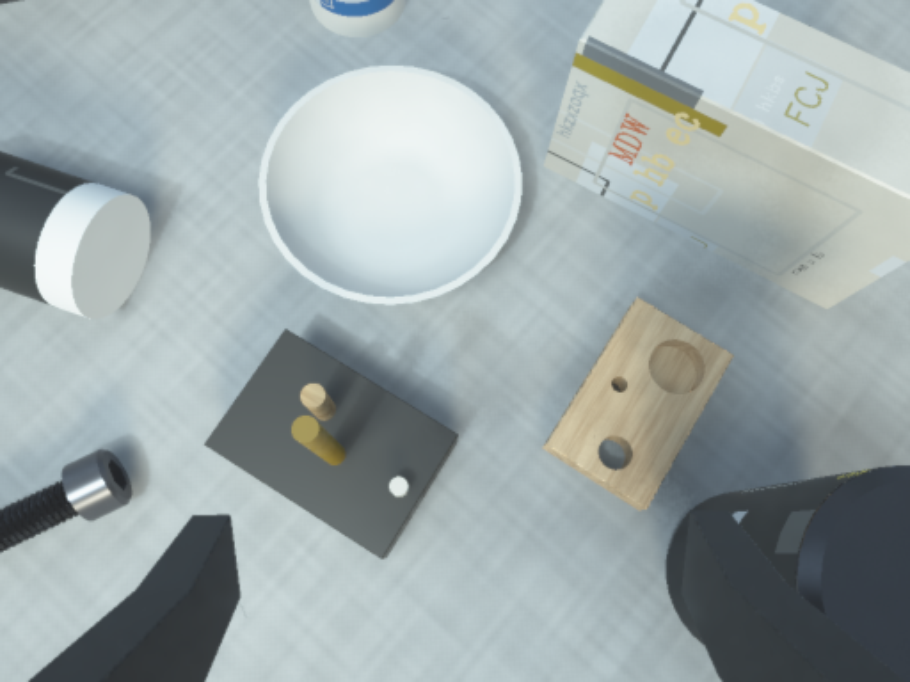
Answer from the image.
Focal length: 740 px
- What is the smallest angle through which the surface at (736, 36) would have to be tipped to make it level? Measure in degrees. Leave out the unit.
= 0
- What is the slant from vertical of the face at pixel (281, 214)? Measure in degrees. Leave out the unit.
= 28
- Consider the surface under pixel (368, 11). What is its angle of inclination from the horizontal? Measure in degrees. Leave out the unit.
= 89
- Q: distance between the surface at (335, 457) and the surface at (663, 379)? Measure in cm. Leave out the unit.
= 15
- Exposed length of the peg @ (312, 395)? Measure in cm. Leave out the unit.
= 3
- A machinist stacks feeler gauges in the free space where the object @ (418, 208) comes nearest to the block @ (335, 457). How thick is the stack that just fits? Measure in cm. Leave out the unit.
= 2
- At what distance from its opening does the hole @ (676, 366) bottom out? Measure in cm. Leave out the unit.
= 1
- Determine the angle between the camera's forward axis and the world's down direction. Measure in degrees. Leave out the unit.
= 15
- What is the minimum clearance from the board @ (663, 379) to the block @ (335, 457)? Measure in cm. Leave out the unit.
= 4
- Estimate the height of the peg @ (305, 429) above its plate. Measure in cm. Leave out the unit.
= 7
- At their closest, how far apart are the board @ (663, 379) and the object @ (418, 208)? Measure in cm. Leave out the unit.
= 6
